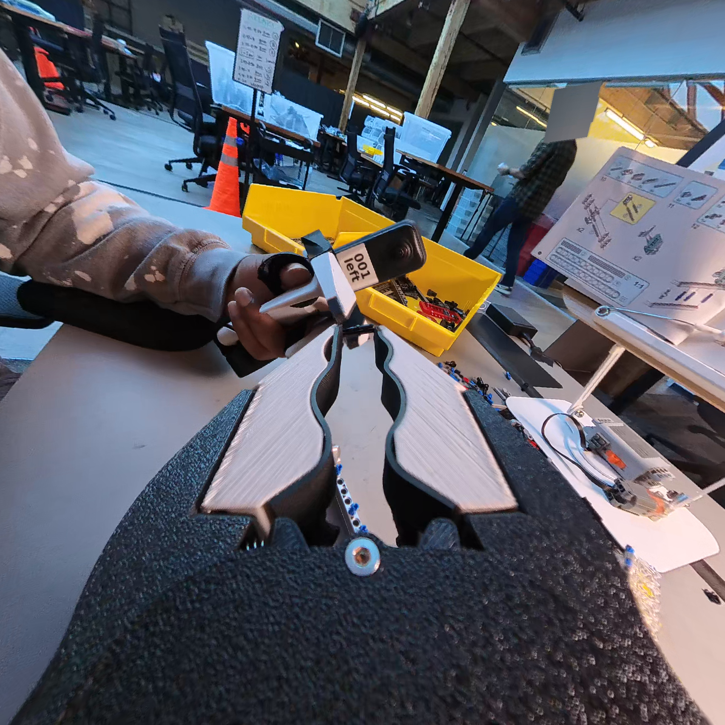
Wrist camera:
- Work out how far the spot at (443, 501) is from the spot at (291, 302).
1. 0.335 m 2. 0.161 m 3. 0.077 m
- 2
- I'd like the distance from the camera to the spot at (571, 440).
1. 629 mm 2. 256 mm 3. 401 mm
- 3
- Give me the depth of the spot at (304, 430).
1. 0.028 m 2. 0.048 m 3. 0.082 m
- 3
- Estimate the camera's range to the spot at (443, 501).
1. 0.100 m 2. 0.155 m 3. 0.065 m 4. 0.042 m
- 3
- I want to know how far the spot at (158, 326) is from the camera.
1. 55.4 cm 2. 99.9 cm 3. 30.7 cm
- 3
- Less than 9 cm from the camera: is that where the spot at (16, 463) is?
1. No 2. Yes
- 1
